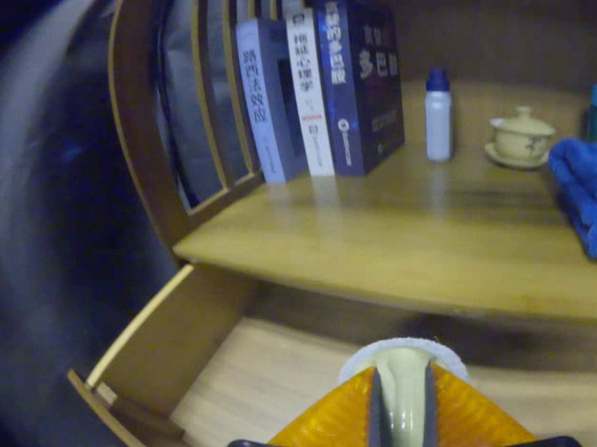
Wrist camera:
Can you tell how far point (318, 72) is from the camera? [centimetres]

about 32.8 cm

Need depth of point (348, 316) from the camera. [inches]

about 12.5 in

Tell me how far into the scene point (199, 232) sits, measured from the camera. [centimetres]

about 33.0 cm

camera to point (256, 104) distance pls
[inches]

about 14.2 in

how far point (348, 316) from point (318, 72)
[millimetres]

about 318 mm

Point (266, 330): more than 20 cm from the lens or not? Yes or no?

yes

